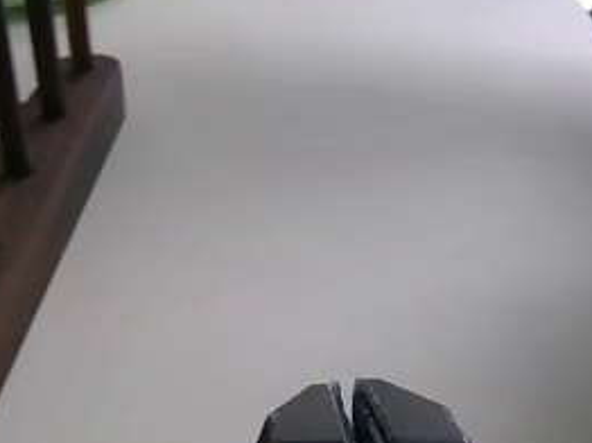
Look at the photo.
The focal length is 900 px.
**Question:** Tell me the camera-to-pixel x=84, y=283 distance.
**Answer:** 240 mm.

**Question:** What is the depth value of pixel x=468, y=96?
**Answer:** 358 mm.

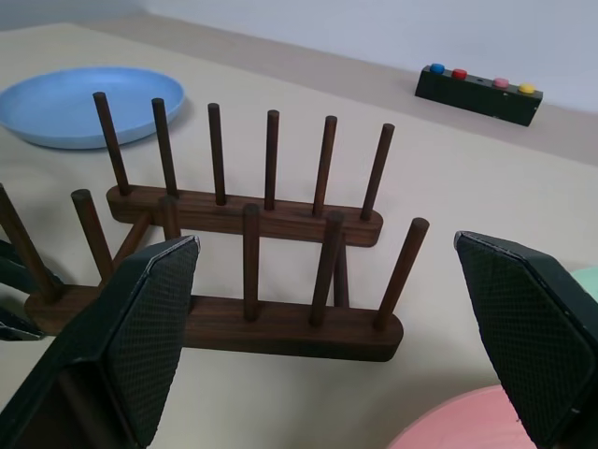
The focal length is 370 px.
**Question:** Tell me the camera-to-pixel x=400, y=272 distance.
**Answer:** 167 mm.

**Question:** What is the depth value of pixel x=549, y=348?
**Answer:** 65 mm.

